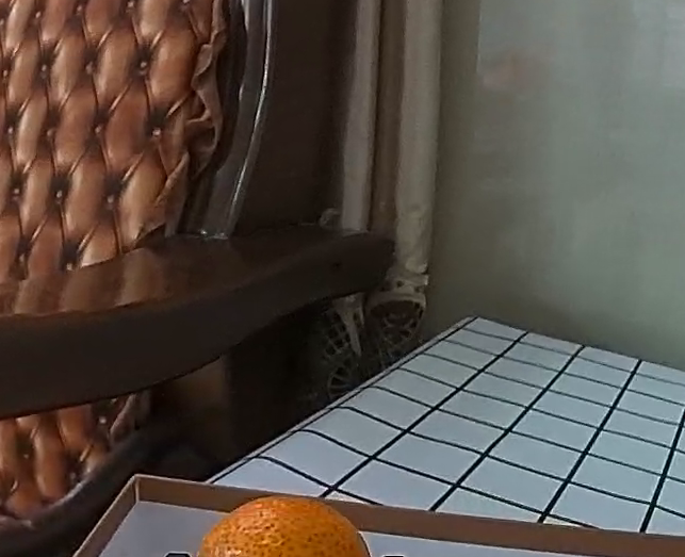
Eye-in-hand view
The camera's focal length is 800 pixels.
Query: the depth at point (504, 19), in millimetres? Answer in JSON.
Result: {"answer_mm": 635}
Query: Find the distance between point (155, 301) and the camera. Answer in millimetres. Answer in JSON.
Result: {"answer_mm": 399}
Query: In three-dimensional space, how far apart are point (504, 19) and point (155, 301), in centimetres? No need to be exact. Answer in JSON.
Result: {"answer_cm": 40}
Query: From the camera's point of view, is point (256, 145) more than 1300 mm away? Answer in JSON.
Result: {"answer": false}
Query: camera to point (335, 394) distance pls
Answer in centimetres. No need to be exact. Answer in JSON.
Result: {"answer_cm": 67}
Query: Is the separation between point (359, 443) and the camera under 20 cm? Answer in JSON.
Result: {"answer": false}
